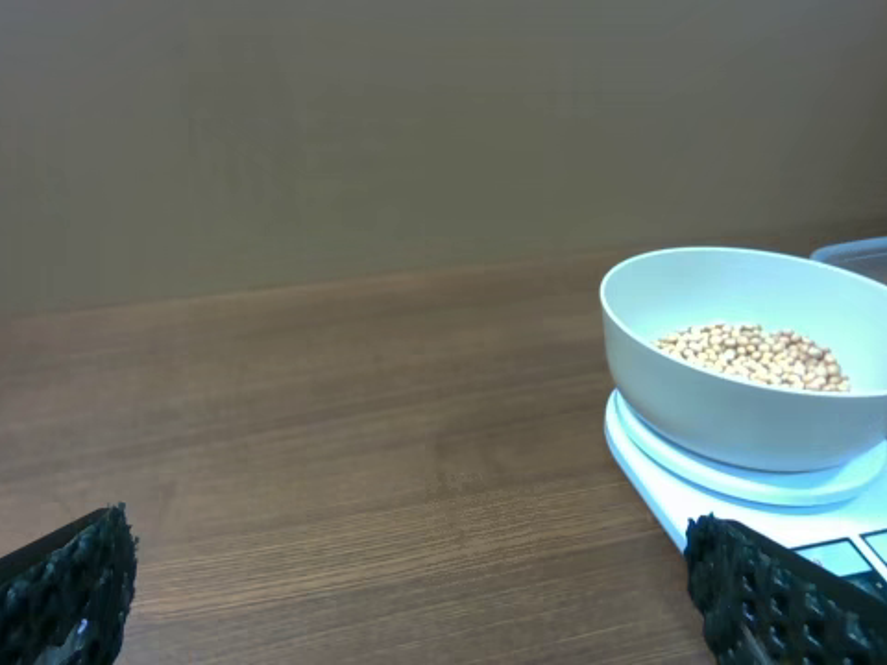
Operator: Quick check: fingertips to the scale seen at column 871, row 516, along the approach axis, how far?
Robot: 6.0 inches
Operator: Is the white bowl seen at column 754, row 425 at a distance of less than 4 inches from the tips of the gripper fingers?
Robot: no
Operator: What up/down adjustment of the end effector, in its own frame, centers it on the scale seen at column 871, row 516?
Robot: 5.3 inches down
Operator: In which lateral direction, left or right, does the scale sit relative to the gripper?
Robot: right
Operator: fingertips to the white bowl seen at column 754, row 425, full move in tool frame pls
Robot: 5.8 inches to the right, 3.2 inches down, 6.0 inches forward
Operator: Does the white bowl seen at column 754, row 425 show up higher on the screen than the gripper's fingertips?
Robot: yes
